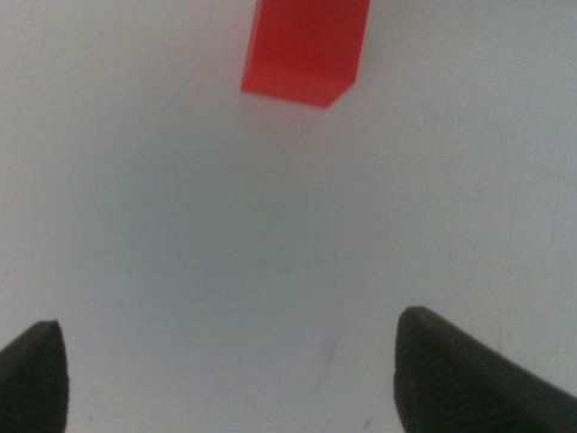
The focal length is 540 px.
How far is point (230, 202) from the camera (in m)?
0.298
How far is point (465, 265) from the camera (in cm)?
30.6
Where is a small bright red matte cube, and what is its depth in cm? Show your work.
Pixel: (304, 51)
Opposite edges: (250, 37), (359, 56)
Apparent size = √((359 − 250)² + (56 − 37)²) = 111 px
Actual size ≈ 5.1 cm
Distance = focal length × actual size ÷ apparent size = 540 × 5.1 ÷ 111 = 24.8 cm
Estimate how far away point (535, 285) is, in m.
0.307
